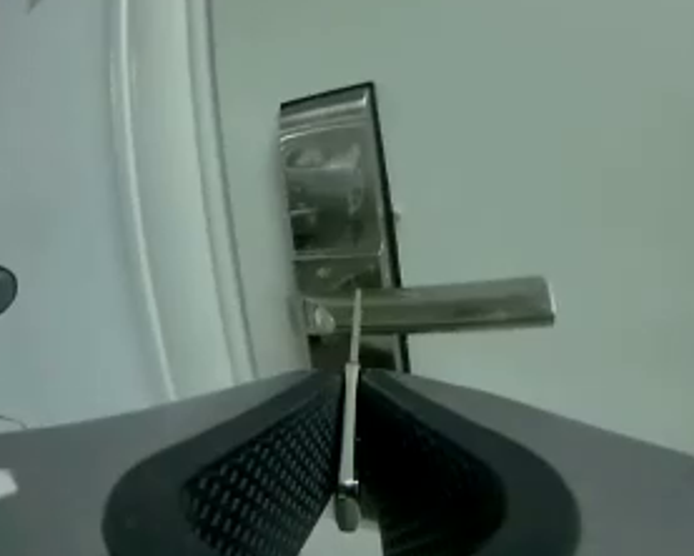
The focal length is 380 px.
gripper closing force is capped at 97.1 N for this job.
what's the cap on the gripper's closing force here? the closing force is capped at 97.1 N.
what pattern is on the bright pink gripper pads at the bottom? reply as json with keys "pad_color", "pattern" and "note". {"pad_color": "black", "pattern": "small raised bumps in a grid", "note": "the pads are black, not bright pink"}
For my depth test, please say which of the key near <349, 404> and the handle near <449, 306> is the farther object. The farther one is the handle.
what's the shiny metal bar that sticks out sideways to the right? it's a lever door handle.
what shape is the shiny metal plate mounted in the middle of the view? a tall, narrow rectangle
